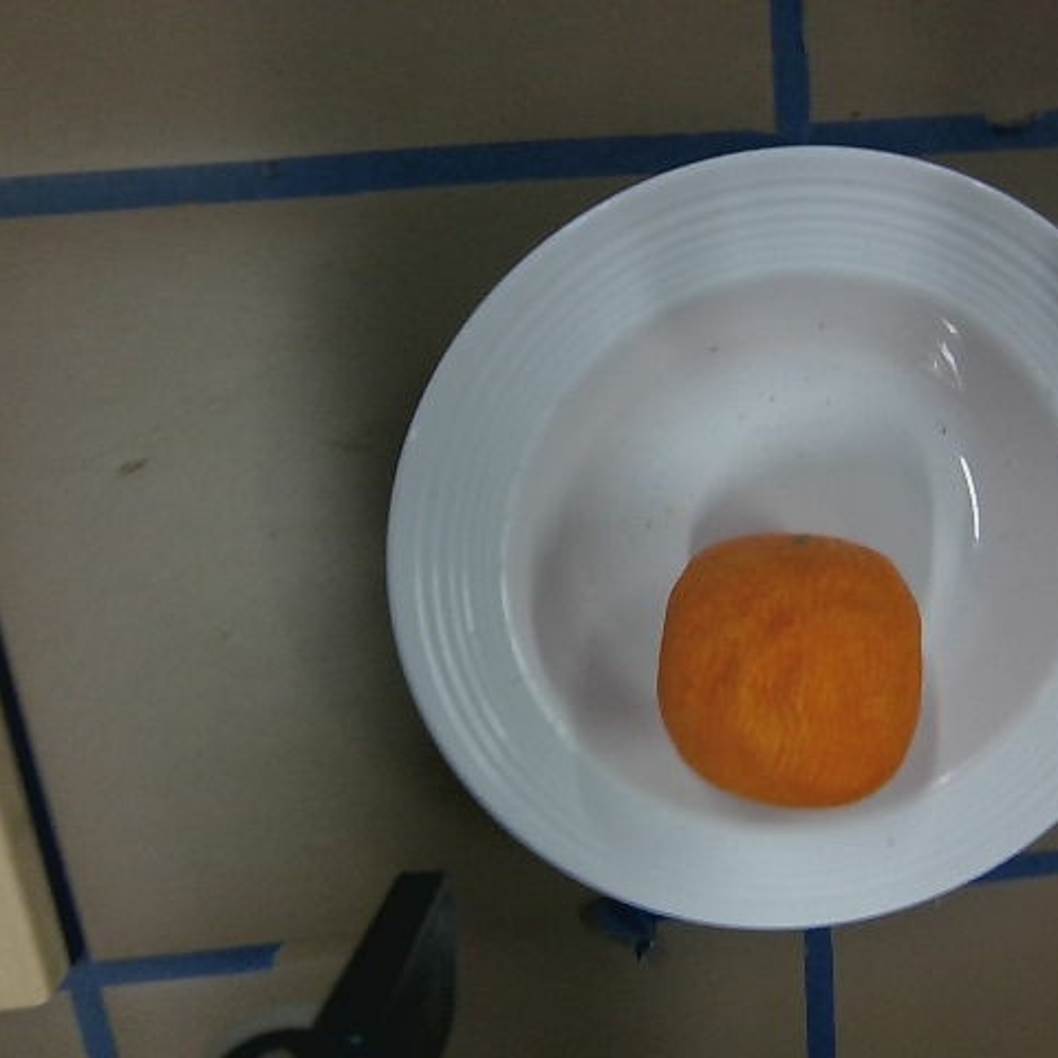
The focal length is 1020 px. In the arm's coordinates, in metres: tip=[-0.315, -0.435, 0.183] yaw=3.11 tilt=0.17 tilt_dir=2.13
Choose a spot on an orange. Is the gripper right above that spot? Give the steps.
Orange: pixel (792, 633)
Where the gripper would land: (672, 621)
Offset right in the image: about 0.030 m
Offset up in the image: about 0.003 m
Image right, in the arm's axes = (cos(yaw), sin(yaw)) = (cos(3.11), sin(3.11)) = (-1.000, 0.032)
Image up, in the arm's axes = (-sin(yaw), cos(yaw)) = (-0.032, -1.000)
Move = offset right * image right + offset up * image up = 0.030 * (-1.000, 0.032) + 0.003 * (-0.032, -1.000) = (-0.030, -0.002) m
Target = tip + move = (-0.315, -0.435) + (-0.030, -0.002) = (-0.345, -0.437) m
Distance to move = sqrt((-0.030)^2 + (-0.002)^2) = 0.030 m
Lined up (within 0.02 m)? 0.030 >= 0.02, so no
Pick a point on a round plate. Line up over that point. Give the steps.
Round plate: pixel (792, 340)
Where the gripper would land: (672, 621)
Offset right in the image: about 0.039 m
Offset up in the image: about 0.075 m
Image right, in the arm's axes = (cos(yaw), sin(yaw)) = (cos(3.11), sin(3.11)) = (-1.000, 0.032)
Image up, in the arm's axes = (-sin(yaw), cos(yaw)) = (-0.032, -1.000)
Move = offset right * image right + offset up * image up = 0.039 * (-1.000, 0.032) + 0.075 * (-0.032, -1.000) = (-0.041, -0.074) m
Target = tip + move = (-0.315, -0.435) + (-0.041, -0.074) = (-0.356, -0.509) m
Distance to move = sqrt((-0.041)^2 + (-0.074)^2) = 0.085 m
Lined up already (within 0.02 m)? 0.085 >= 0.02, so no
